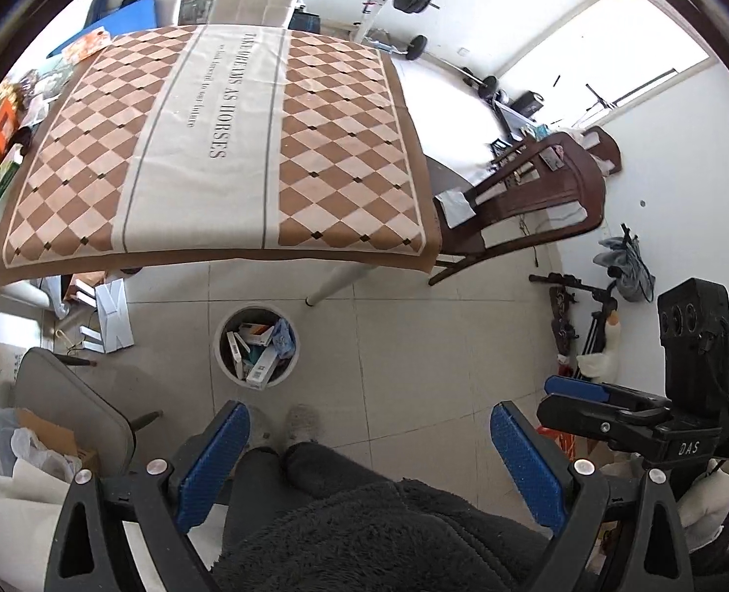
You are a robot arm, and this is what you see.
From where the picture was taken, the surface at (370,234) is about 48.2 centimetres away.
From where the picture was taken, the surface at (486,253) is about 104.4 centimetres away.
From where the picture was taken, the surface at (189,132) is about 38.5 centimetres away.
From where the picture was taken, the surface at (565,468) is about 6.3 centimetres away.
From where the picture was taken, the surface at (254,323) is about 88.5 centimetres away.
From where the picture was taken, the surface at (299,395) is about 102.6 centimetres away.
